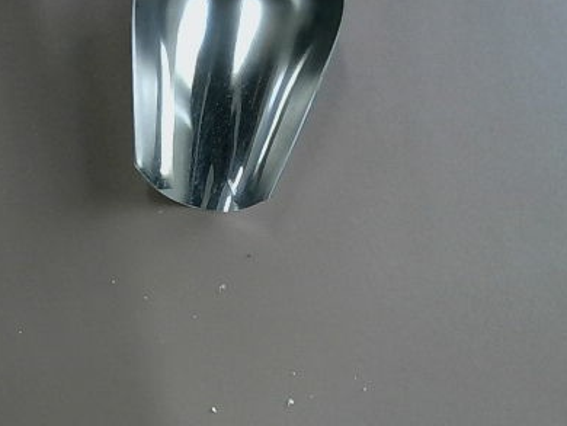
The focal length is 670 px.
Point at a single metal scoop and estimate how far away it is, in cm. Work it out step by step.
Position in the image: (231, 67)
Opposite edges: (131, 45), (333, 45)
Apparent size = 333 - 131 = 202 px
True size ~ 9.5 cm
Depth = focal length * true size / apparent size = 670 * 9.5 / 202 = 31.5 cm
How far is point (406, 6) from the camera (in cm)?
34.9
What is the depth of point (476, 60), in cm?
34.8
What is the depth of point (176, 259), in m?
0.347
